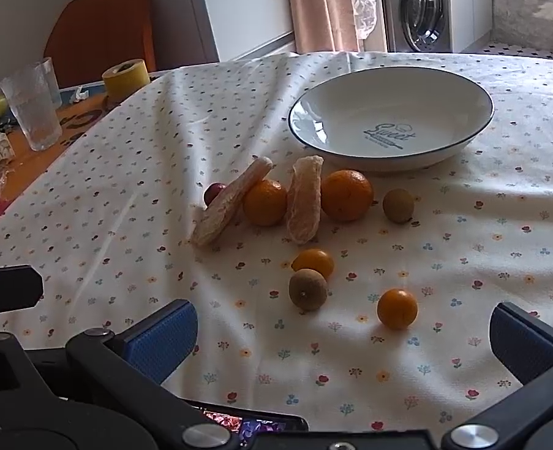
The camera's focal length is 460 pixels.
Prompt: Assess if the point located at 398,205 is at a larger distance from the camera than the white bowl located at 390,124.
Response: No.

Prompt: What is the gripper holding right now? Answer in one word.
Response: Nothing

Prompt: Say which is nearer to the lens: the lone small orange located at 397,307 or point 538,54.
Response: The lone small orange located at 397,307.

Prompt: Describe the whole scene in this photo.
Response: A table covered with a white floral cloth holds an empty white bowl with a dark rim, and in front of it lie several round orange and brown fruit-like items, a small dark-red one and two pale, elongated pieces. A clear glass and a roll of yellow tape sit on a wooden surface at the left. Dark gripper parts with blue pads show at the bottom, and a front-loading washing machine is partly visible in the background.

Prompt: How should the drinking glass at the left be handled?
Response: Grip it gently around its sides and keep it upright, since glass can break.

